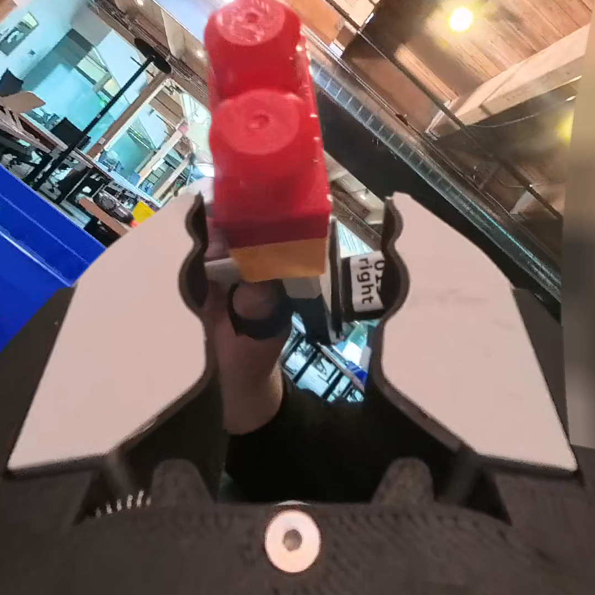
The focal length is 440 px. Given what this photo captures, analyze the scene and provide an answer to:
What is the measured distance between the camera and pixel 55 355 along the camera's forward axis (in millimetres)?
78

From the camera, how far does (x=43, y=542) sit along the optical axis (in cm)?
5.7

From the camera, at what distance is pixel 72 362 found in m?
0.077

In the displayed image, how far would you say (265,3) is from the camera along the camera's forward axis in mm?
104

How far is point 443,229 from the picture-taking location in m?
0.106

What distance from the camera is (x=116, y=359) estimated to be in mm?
77

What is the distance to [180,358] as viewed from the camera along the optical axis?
0.254 ft

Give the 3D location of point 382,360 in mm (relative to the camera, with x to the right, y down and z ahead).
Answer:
(15, 10, 77)

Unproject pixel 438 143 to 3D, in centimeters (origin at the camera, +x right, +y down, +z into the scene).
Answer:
(147.2, -163.1, 439.2)

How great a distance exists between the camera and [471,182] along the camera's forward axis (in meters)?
4.103

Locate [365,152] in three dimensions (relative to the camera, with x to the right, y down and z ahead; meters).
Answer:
(0.715, -1.537, 4.413)

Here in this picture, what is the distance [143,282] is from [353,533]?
0.061 metres

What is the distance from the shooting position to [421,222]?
109 millimetres
